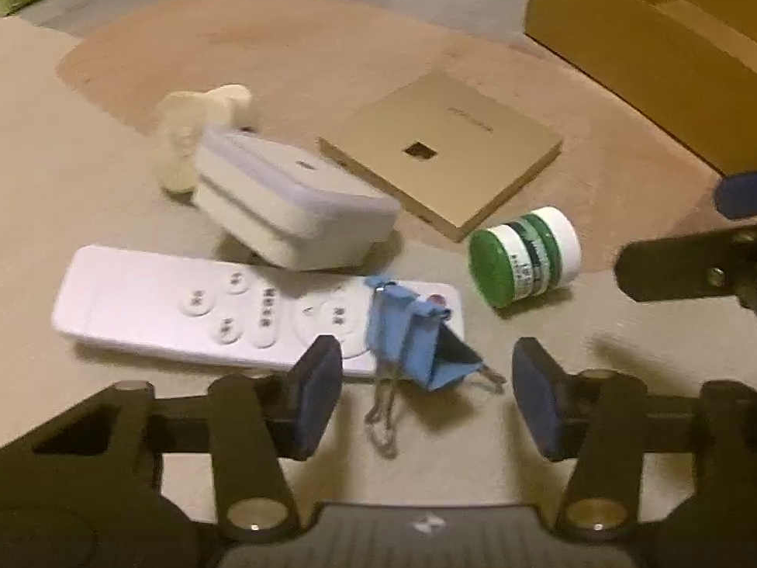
closest to lens, the flat gold box or the white remote: the white remote
the blue binder clip distance from lens: 0.15 m
gripper opening for the green-capped white jar: 0.04 m
deeper object, the green-capped white jar vs the white night-light plug: the green-capped white jar
